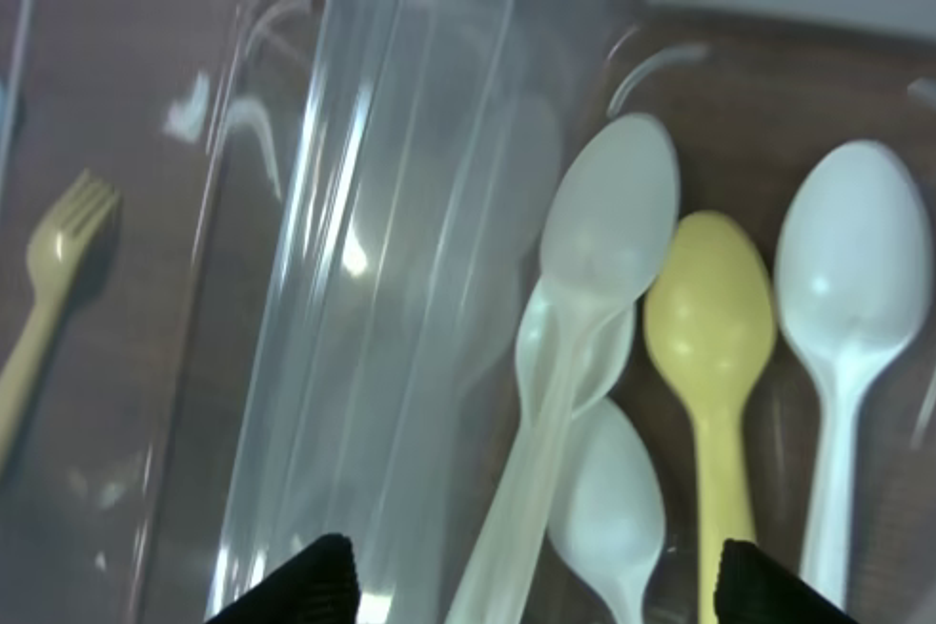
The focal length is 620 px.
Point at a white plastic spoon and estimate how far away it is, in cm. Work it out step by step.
Position in the image: (607, 516)
Edge pixels: (553, 542), (662, 542)
Apparent size = 662 − 553 = 109 px
Actual size ≈ 3.3 cm
Depth = focal length × actual size ÷ apparent size = 620 × 3.3 ÷ 109 = 18.8 cm
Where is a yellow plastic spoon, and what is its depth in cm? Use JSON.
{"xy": [708, 313], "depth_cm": 17.2}
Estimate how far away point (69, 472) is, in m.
0.255
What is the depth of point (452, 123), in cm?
20.1
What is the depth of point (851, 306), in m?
0.166
